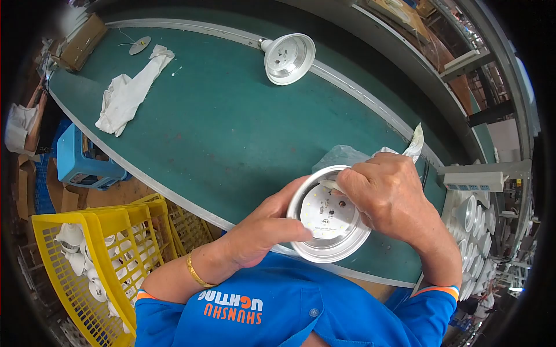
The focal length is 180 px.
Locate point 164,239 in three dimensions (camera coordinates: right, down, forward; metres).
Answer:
(-0.429, 0.245, 0.570)

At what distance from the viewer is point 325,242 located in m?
0.216

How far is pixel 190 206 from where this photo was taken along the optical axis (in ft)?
1.000

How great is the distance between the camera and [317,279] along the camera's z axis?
0.227 metres

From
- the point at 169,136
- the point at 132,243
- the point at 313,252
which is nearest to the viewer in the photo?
the point at 313,252

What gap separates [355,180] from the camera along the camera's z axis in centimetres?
15.1

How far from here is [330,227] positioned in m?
0.221

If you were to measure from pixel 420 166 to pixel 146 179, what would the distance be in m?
0.687

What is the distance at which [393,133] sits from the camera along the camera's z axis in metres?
0.372

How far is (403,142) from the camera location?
0.375 metres

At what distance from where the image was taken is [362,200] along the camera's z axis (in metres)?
0.142

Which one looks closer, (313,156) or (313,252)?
(313,252)

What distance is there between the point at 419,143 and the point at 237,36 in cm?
56.3

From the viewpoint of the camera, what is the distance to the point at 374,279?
35.4cm

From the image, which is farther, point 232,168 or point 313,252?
point 232,168

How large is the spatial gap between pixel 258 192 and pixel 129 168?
0.293 metres

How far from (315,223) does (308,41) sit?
1.083 feet

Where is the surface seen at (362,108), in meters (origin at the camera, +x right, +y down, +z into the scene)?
(0.209, -0.162, 0.361)

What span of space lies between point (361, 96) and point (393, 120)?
4.41 inches

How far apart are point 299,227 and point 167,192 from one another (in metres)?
0.271

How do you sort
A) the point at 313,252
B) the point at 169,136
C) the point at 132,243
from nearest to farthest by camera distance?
the point at 313,252 < the point at 169,136 < the point at 132,243

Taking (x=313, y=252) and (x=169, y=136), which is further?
(x=169, y=136)

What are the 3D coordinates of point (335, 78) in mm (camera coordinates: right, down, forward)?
(144, -230, 353)
